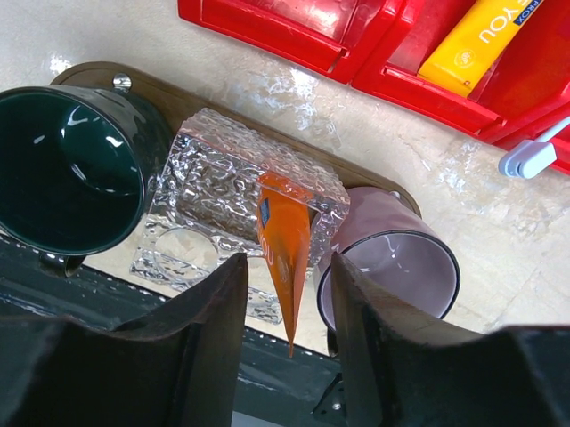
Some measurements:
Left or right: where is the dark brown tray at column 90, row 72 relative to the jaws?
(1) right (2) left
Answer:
2
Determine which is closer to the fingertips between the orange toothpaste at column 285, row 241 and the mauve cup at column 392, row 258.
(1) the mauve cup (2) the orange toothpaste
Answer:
2
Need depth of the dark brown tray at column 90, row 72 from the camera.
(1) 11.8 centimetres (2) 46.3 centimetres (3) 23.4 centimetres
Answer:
3
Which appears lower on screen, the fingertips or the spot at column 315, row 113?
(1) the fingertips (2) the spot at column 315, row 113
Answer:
1
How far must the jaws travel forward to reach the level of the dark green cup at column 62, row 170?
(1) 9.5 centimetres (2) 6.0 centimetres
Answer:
1
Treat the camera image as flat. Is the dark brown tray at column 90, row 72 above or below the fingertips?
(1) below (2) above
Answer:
2
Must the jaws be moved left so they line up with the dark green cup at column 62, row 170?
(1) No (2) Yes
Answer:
2
